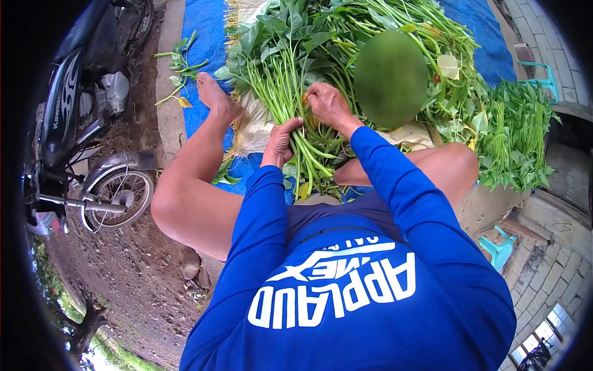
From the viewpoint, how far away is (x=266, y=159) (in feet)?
1.465

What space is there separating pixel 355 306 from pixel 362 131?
0.322 meters

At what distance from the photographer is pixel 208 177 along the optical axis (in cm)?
37.7

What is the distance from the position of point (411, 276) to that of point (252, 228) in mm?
264

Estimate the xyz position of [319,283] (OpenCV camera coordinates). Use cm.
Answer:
(0.8, 12.7, 24.2)

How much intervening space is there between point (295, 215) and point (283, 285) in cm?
24.7

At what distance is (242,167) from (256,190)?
0.327m

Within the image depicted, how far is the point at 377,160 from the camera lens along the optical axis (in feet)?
1.163

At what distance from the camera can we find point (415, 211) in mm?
281

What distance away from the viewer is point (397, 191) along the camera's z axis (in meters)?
0.323

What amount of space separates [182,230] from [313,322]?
0.921 ft

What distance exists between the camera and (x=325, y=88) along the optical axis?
0.398m

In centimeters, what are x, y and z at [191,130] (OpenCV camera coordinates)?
(-47.8, -23.6, 60.4)

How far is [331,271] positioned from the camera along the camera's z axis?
27.8 centimetres

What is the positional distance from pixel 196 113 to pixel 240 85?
20.6cm

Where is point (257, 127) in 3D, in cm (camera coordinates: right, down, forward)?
(-19.6, -22.4, 61.9)

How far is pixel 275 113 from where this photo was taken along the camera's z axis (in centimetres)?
47.7

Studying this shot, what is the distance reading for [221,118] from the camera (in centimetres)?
50.1
